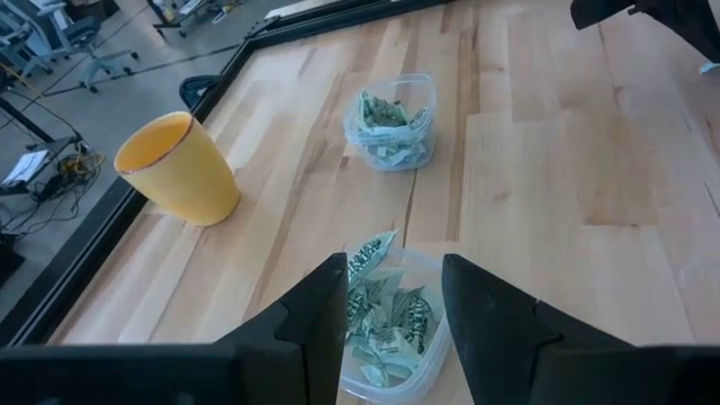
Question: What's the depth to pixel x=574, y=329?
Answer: 6.3 centimeters

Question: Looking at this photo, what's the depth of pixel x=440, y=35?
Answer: 49.6 centimeters

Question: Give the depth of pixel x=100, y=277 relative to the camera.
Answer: 40.5 centimeters

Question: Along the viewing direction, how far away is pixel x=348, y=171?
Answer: 38.3 centimeters

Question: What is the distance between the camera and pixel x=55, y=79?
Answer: 374.7 centimeters

